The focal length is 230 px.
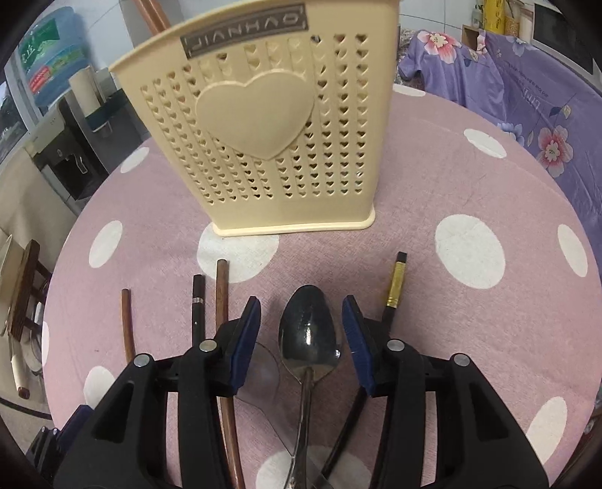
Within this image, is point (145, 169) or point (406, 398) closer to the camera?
point (406, 398)

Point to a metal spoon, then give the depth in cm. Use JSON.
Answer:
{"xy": [309, 339], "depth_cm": 11.2}

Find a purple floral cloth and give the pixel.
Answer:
(527, 98)

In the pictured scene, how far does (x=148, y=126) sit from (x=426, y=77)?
2.185 ft

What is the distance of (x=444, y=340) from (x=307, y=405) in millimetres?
93

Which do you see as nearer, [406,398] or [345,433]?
[406,398]

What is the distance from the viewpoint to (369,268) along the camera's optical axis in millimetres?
154

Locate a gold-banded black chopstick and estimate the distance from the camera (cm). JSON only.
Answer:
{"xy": [395, 290], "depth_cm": 13.7}

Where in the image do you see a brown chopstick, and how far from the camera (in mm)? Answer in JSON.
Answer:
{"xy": [128, 324], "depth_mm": 148}

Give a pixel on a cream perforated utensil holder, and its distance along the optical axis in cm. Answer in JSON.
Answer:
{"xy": [263, 135], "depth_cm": 10.8}

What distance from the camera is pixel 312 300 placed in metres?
0.12

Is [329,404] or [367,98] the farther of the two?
[329,404]

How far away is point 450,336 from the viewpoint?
0.386 feet

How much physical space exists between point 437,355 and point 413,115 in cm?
30.8

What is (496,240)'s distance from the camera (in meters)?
0.15

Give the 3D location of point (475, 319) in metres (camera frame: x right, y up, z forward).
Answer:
(0.119, -0.053, 0.119)

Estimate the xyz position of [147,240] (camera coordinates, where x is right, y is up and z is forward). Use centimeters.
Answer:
(-15.8, 0.2, 20.0)

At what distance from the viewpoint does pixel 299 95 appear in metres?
0.09

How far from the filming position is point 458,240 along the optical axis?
0.15 m

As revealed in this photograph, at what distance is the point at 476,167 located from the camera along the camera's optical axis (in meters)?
0.20

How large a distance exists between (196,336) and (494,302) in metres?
0.21

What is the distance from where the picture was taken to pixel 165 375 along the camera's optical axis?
0.06 m
